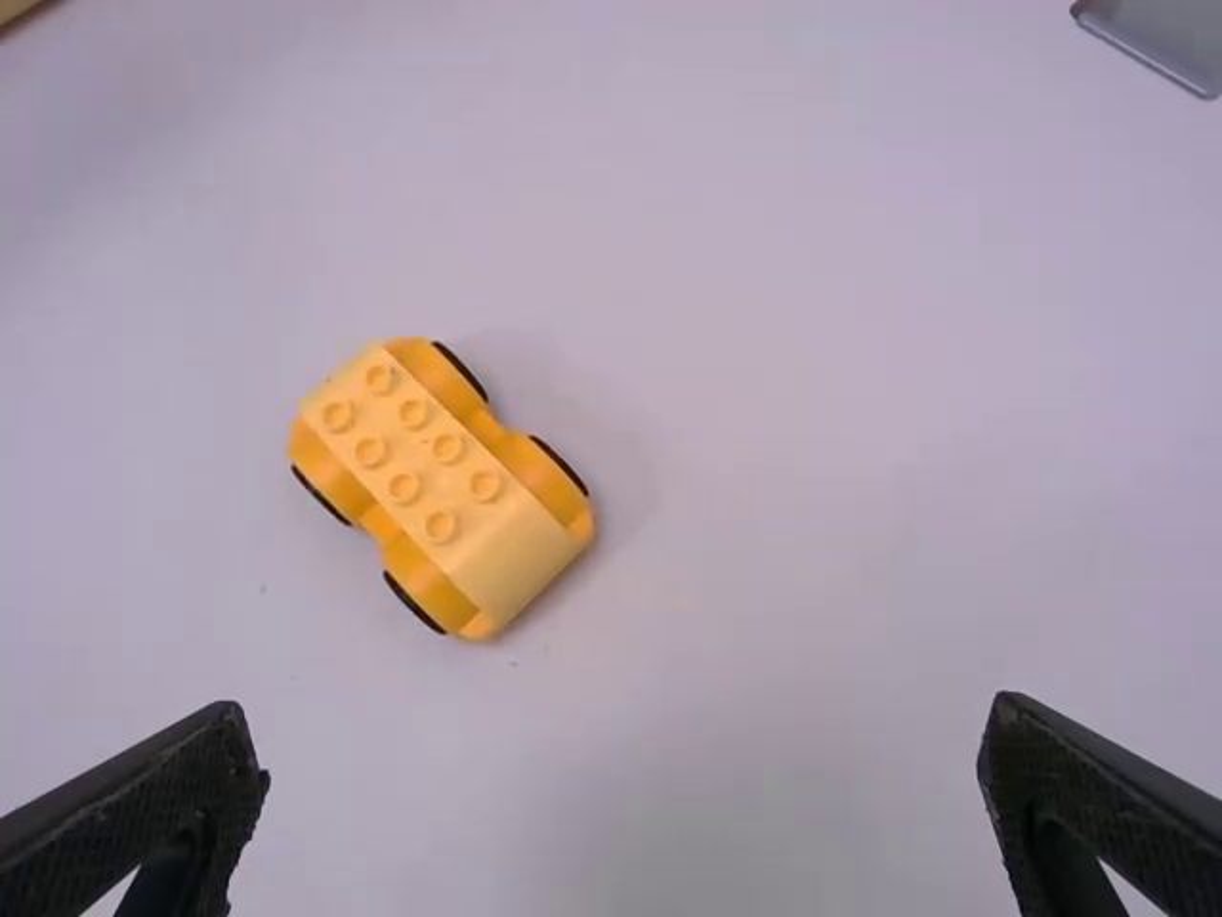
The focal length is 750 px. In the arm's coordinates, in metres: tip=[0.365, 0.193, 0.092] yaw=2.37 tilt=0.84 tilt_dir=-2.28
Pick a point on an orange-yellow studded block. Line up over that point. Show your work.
Orange-yellow studded block: at (478, 514)
Going straight down, the gripper lands at: (656, 756)
Error right in the image ≈ -0.044 m
Error up in the image ≈ 0.061 m
Image right, in the arm's axes = (cos(yaw), sin(yaw)) = (cos(2.37), sin(2.37)) = (-0.717, 0.697)
Image up, in the arm's axes = (-sin(yaw), cos(yaw)) = (-0.697, -0.717)
Move = error right * image right + error up * image up = -0.044 * (-0.717, 0.697) + 0.061 * (-0.697, -0.717) = (-0.011, -0.074) m
Goal = tip + move = (0.365, 0.193) + (-0.011, -0.074) = (0.354, 0.119) m
Distance to move = sqrt((-0.011)^2 + (-0.074)^2) = 0.075 m
Lined up before the move (within 0.02 m)? 0.075 >= 0.02, so no
